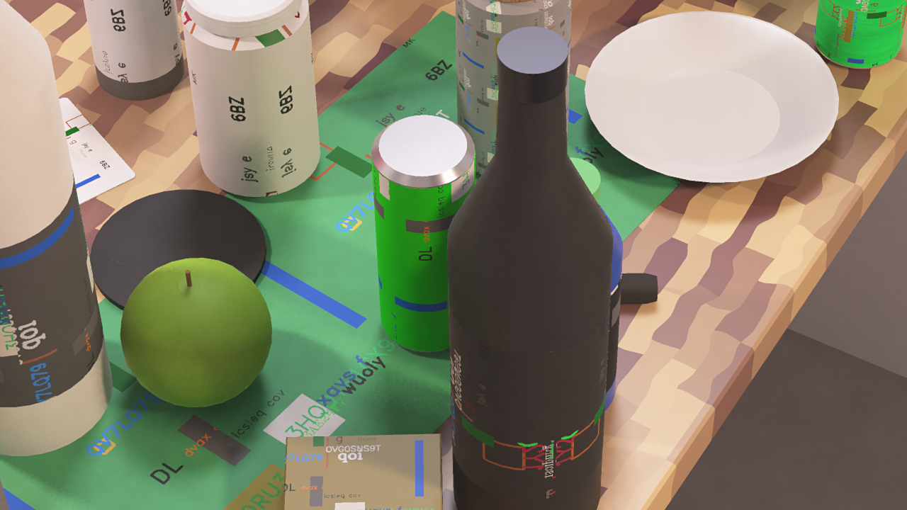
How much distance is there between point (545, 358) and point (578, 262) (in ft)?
0.180

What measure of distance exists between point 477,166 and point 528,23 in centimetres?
11.8

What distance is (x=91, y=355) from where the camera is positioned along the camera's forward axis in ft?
3.889

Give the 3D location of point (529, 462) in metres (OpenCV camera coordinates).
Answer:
(0.037, 0.100, 1.106)

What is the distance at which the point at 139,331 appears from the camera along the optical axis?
46.49 inches

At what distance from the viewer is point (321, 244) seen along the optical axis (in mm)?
1305

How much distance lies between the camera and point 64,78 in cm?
140.5

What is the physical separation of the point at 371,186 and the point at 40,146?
0.997 feet

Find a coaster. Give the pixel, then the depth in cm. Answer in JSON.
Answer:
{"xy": [173, 238], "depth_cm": 130.4}

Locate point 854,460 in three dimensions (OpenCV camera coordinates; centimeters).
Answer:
(37.6, 19.3, 215.2)

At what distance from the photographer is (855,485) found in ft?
6.994

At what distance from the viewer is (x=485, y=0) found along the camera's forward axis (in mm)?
1240

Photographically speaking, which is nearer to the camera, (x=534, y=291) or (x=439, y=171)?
(x=534, y=291)

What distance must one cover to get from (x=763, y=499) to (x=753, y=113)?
2.700 feet

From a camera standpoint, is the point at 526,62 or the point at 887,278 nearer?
the point at 526,62

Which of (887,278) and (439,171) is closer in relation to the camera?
(439,171)

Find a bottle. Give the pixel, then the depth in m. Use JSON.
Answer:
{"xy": [528, 303], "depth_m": 1.023}

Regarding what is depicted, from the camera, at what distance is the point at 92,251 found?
51.11 inches

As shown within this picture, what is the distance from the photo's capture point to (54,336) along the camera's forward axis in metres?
1.149
